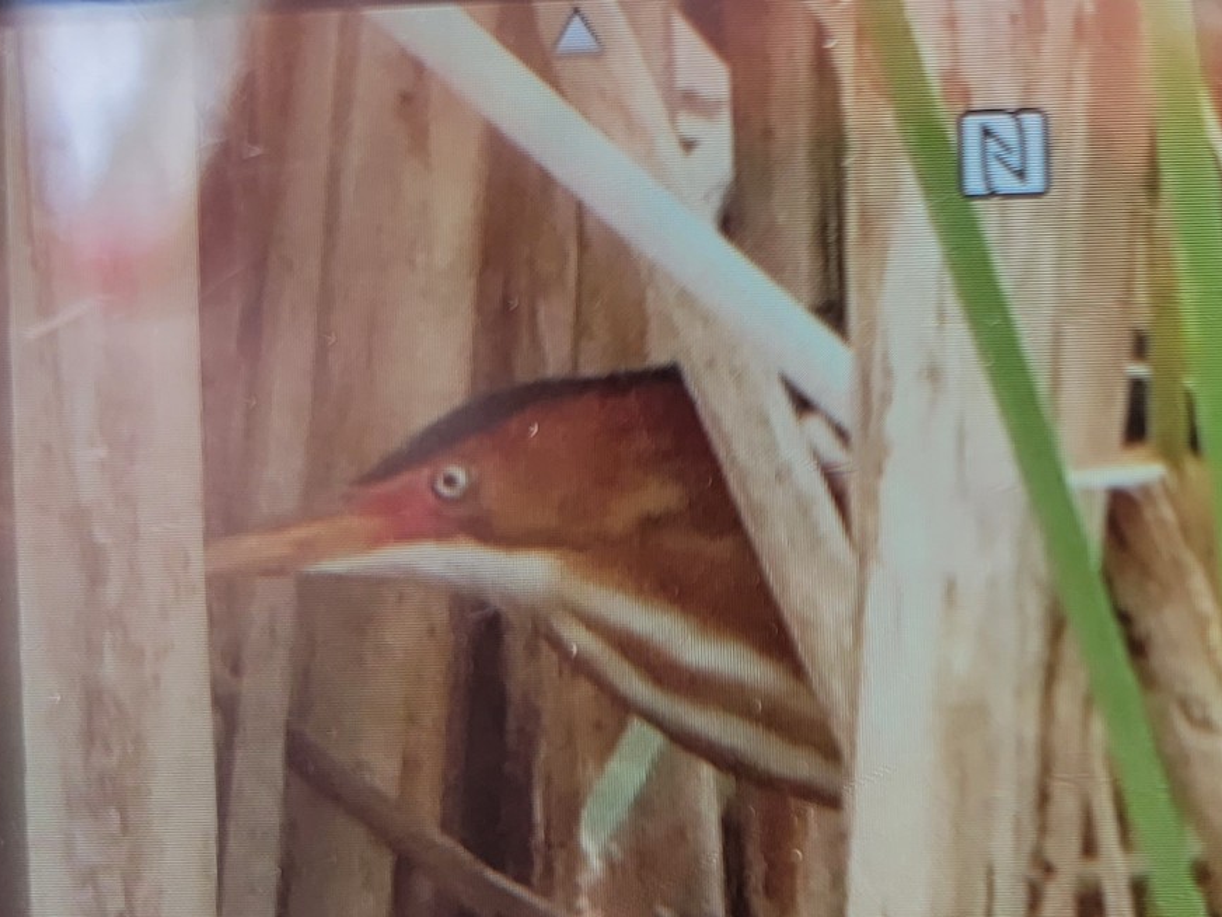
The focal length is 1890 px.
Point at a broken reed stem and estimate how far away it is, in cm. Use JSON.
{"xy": [628, 201], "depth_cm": 40.2}
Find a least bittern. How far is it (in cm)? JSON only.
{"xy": [653, 554], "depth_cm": 40.3}
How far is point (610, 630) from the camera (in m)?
0.404
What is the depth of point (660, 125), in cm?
40.1
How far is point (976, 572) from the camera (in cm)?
39.7
